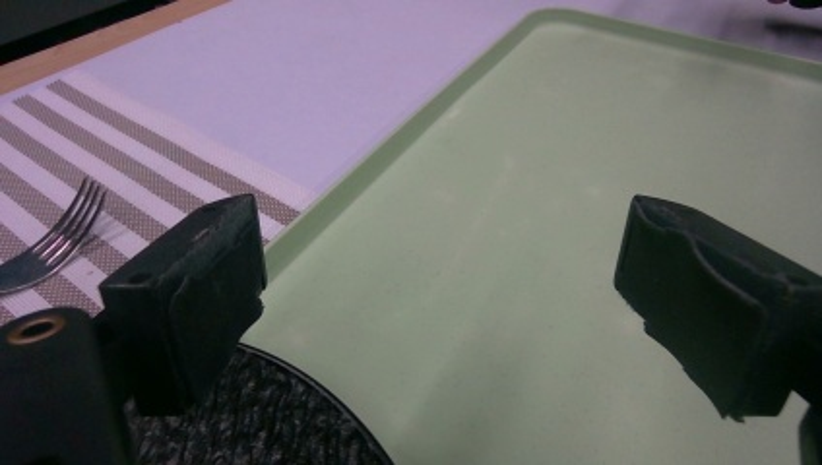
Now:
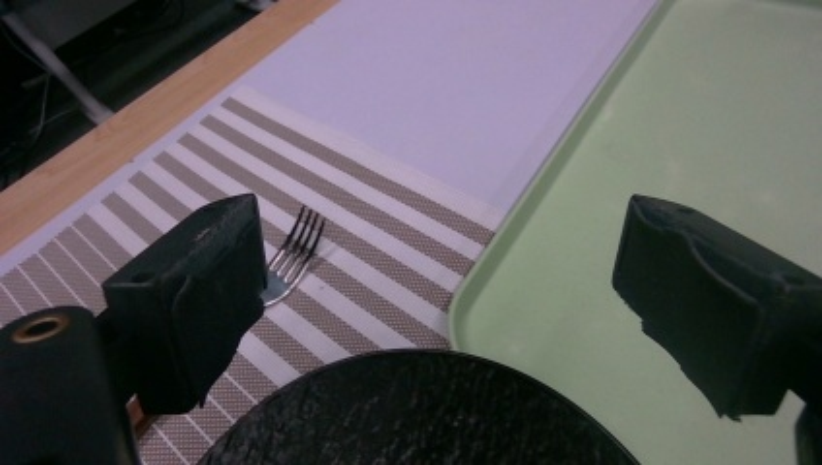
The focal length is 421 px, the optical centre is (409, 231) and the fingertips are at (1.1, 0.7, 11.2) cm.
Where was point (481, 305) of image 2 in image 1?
[273, 291]
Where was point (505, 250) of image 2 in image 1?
[315, 234]
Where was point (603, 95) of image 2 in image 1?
[451, 95]
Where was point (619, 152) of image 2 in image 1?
[458, 146]
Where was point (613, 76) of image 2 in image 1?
[463, 80]
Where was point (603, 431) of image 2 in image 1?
[360, 426]
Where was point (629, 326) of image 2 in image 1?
[434, 316]
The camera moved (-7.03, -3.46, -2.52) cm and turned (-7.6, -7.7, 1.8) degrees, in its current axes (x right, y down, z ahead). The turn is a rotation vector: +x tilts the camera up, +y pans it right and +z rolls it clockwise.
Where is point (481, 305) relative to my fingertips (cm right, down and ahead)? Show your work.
In image 1: (273, 291)
Lens distortion: small
Corrected for the turn = (273, 291) rotated by (7.6, 7.7, -1.8) degrees = (335, 237)
Parallax in x = 335 - 481 = -146 px
Pixels from centre = 335 - 409 = -74 px
Depth = (focal length * move right - pixels from centre * move ahead) / parallax = (421 * (-7.03) - (-74) * (-2.52)) / (-146) = (-2959.63 - 186.48) / (-146) = -3146.11 / (-146) = 21.5 cm
Right of the camera = (x - centre x) * depth / focal length = (481 - 409) * 21.5 / 421 = 3.7 cm
Down from the camera = (y - centre y) * depth / focal length = (305 - 231) * 21.5 / 421 = 3.8 cm
Offset = (right, down, depth) - fingertips = (3.7, 3.8, 21.5) - (1.1, 0.7, 11.2) = (2.6, 3.1, 10.3) cm
Is that point where the fingertips would close? no
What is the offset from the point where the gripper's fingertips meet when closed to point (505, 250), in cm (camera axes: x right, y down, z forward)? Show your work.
In image 1: (315, 234)
Lens distortion: small
Corrected for the turn = (315, 234) rotated by (7.6, 7.7, -1.8) degrees = (372, 180)
Parallax in x = 372 - 505 = -133 px
Pixels from centre = 372 - 409 = -37 px
Depth = (focal length * move right - pixels from centre * move ahead) / parallax = (421 * (-7.03) - (-37) * (-2.52)) / (-133) = (-2959.63 - 93.24) / (-133) = -3052.87 / (-133) = 23.0 cm
Right of the camera = (x - centre x) * depth / focal length = (505 - 409) * 23.0 / 421 = 5.2 cm
Down from the camera = (y - centre y) * depth / focal length = (250 - 231) * 23.0 / 421 = 1.0 cm
Offset = (right, down, depth) - fingertips = (5.2, 1.0, 23.0) - (1.1, 0.7, 11.2) = (4.1, 0.3, 11.8) cm
Is that point where the fingertips would close? no
